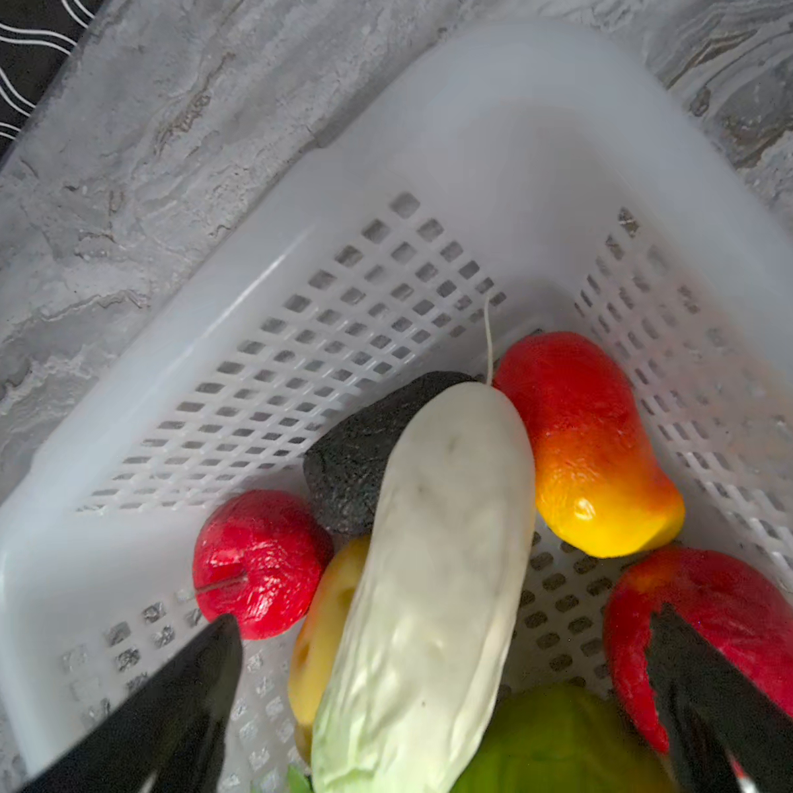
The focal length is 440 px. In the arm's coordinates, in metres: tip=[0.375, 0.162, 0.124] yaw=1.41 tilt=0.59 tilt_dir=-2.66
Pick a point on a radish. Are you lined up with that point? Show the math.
Radish: at (438, 549)
Where the gripper would land: (478, 584)
Gap right in the image ~ -0.010 m
Gap up in the image ~ 0.007 m
Image right, in the arm's axes = (cos(yaw), sin(yaw)) = (cos(1.41), sin(1.41)) = (0.160, 0.987)
Image up, in the arm's axes = (-sin(yaw), cos(yaw)) = (-0.987, 0.160)
Move = gap right * image right + gap up * image up = -0.010 * (0.160, 0.987) + 0.007 * (-0.987, 0.160) = (-0.009, -0.009) m
Target = tip + move = (0.375, 0.162) + (-0.009, -0.009) = (0.366, 0.153) m
Length of the move = sqrt((-0.009)**2 + (-0.009)**2) = 0.013 m
Lined up (within 0.02 m)? 0.013 < 0.02, so yes
